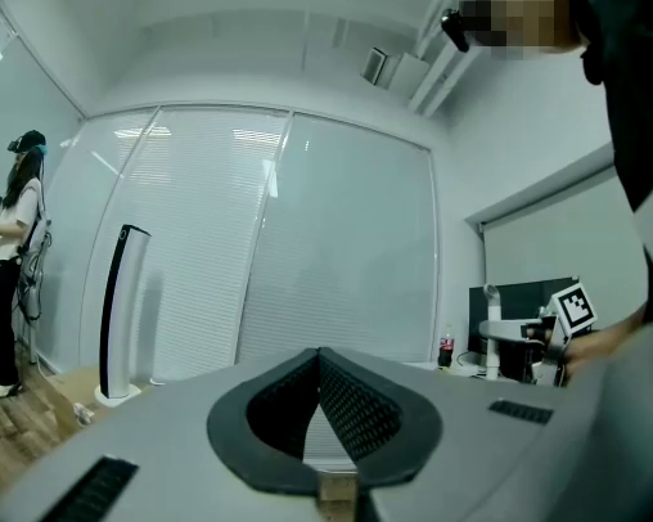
**At what distance from the camera does pixel 185,162 appear? Use mm. A rough figure will do. Don't use digits.**
nine hundred ninety-six millimetres

**ok so pixel 270,230 and pixel 327,135, which one is further away from the camera in this shot**
pixel 327,135

**Let me know the depth of pixel 214,187. Use mm. A rough figure will do. Don't use digits.**
one thousand ten millimetres

**From where the camera sits, does pixel 391,88 lie nearer than pixel 486,235?**
no

**For this image, is pixel 410,329 less than 500 millimetres away from the camera?**
no

**Calculate the distance from pixel 270,230 to pixel 410,329. Use mm. A rough figure will do. Don't use digits.**
one thousand four millimetres

